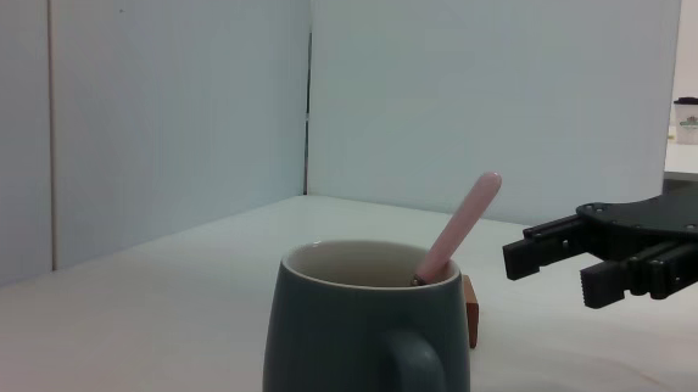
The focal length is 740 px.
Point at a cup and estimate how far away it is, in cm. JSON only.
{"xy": [369, 373], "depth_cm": 28.7}
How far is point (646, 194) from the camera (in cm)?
77.1
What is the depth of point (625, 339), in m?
0.498
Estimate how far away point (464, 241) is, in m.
0.739
